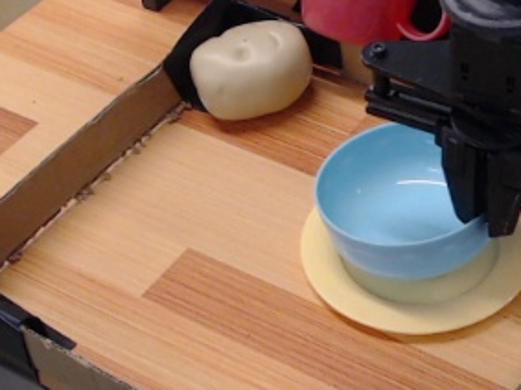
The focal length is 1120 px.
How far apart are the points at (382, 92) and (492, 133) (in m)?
0.045
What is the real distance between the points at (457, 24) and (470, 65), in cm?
2.4
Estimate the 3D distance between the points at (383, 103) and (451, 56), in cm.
5.1
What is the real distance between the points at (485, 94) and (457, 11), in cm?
4.0
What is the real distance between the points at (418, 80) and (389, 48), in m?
0.019
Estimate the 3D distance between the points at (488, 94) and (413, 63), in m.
0.035
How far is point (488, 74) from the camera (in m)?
0.365
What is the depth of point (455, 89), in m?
0.377
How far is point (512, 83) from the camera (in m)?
0.364
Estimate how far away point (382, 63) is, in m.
0.392
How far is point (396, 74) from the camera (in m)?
0.390
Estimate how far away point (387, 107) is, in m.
0.410
